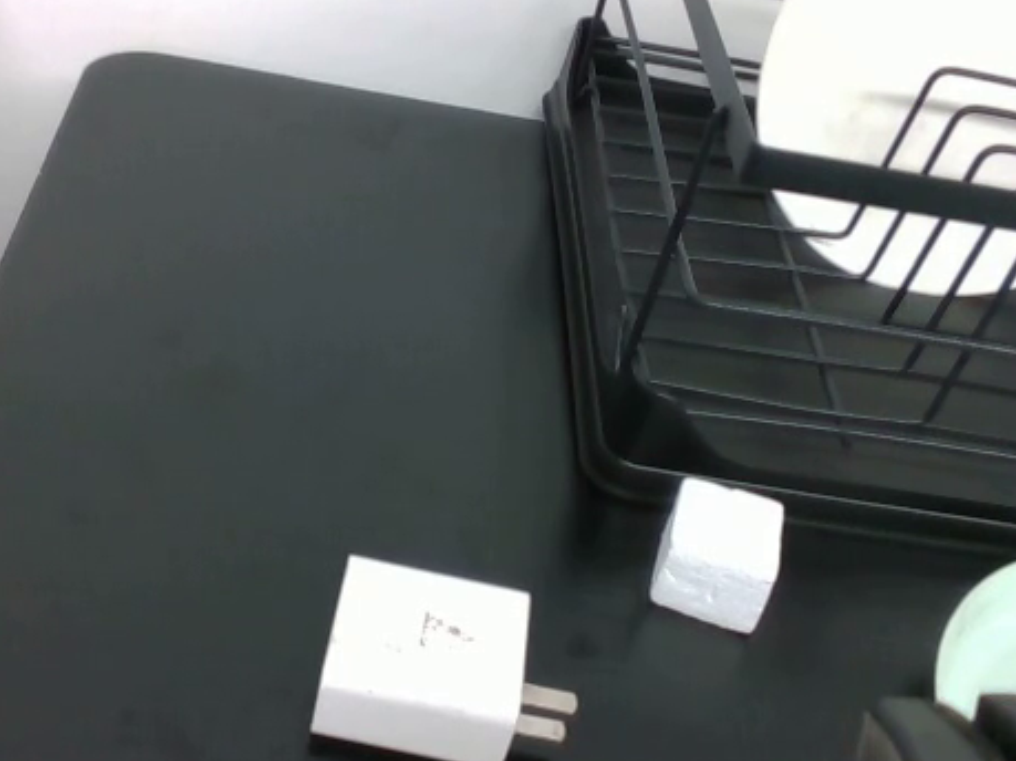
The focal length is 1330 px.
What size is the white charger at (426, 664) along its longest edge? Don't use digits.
Seven centimetres.
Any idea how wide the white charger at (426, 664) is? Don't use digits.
Five centimetres.
